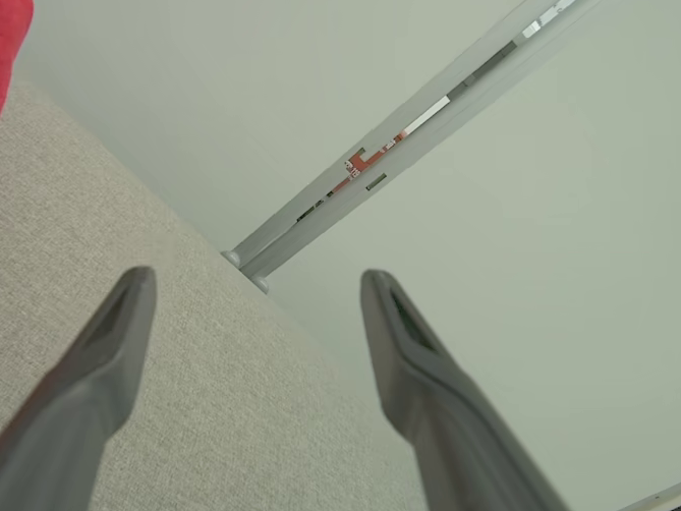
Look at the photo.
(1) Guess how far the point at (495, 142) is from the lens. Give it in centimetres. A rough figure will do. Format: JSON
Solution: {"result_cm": 76}
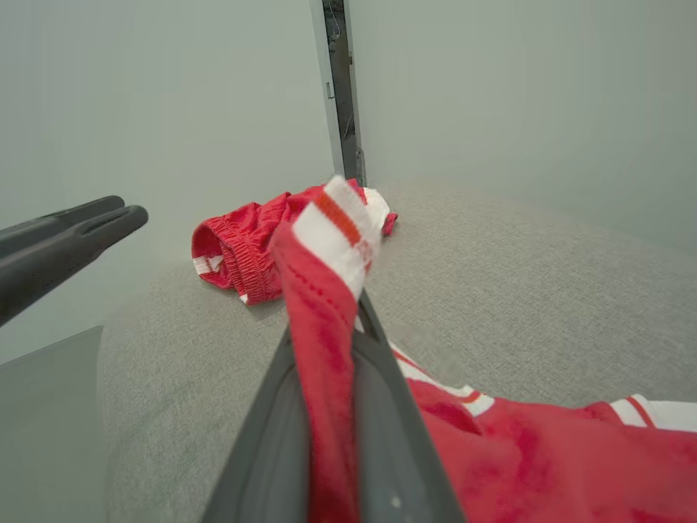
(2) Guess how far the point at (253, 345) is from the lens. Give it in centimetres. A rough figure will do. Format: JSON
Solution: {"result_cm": 29}
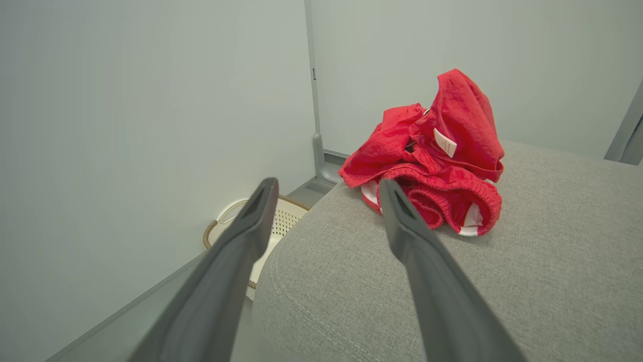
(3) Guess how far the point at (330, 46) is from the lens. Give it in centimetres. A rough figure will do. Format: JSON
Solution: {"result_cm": 91}
